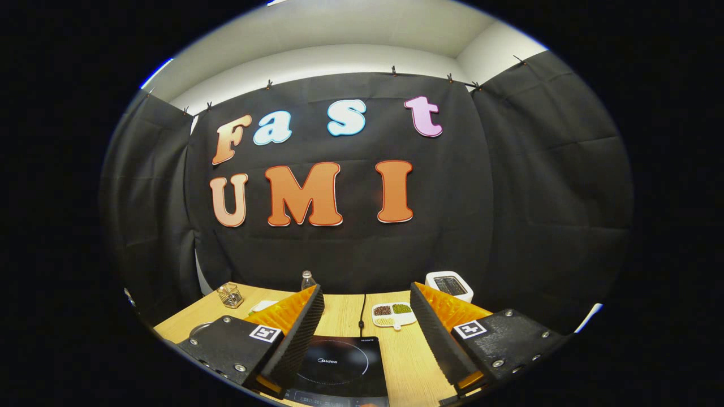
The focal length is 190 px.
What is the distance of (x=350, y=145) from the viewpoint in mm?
763

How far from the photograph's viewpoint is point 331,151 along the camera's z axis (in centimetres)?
76.4

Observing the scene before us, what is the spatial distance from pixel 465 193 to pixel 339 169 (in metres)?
0.602

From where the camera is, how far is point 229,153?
29.73 inches

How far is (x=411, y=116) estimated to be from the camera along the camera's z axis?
0.762m

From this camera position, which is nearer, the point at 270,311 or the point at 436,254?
the point at 270,311

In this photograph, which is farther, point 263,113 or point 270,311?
point 263,113

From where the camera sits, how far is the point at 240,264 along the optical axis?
0.768 meters

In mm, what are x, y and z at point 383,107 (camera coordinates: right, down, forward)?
(100, -567, 763)

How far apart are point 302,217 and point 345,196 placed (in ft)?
0.721

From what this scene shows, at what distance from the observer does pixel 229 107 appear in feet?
2.502

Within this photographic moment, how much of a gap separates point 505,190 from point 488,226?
0.232 meters

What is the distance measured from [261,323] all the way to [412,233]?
29.48 inches

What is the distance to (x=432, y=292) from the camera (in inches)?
4.70

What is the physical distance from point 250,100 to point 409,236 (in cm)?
127.9

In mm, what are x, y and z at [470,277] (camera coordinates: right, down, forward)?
(568, 412, 761)

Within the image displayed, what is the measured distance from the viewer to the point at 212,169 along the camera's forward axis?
75.5 cm

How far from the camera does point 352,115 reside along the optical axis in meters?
0.764

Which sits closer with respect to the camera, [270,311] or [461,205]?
[270,311]

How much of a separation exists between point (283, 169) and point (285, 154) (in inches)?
3.26

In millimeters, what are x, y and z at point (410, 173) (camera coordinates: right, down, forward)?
(209, -172, 764)
